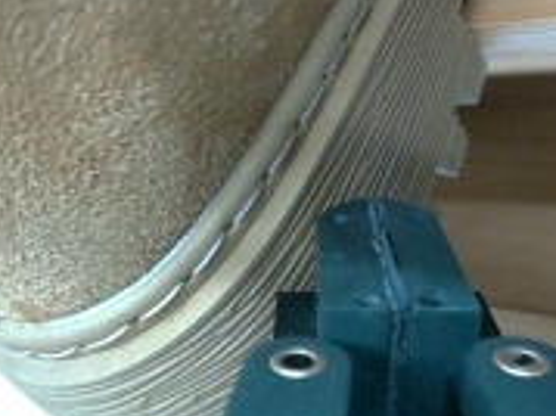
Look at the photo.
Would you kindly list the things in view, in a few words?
Tan suede shoe, dark green gripper, wooden surfaces.
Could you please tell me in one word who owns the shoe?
Unknown
Need depth of the spot at pixel (445, 141) from the camera.
The camera is 5.6 inches from the spot at pixel (445, 141).
Between the spot at pixel (327, 284) and the spot at pixel (265, 184), what's closest to the camera?
Should be the spot at pixel (327, 284).
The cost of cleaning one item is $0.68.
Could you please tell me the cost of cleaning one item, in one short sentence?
Cleaning one item costs $0.68.
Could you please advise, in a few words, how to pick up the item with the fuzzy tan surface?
Grip it gently but firmly.
